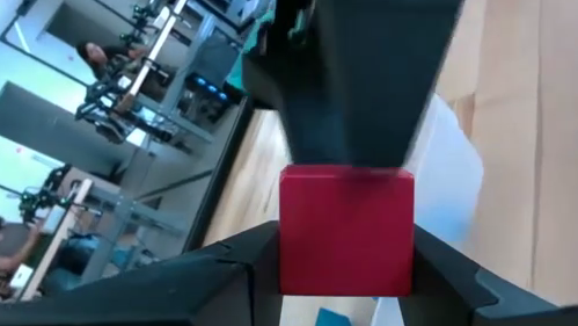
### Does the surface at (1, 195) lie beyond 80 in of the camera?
yes

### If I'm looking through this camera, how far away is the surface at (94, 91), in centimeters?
354.9 cm, roughly.

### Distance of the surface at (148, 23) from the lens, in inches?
Maybe 159.6 in.

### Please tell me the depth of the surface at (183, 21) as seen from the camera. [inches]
Approximately 159.9 in.

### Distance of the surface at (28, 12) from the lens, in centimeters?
Roughly 372.3 cm.

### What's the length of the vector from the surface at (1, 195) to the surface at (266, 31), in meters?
They're about 4.227 m apart.

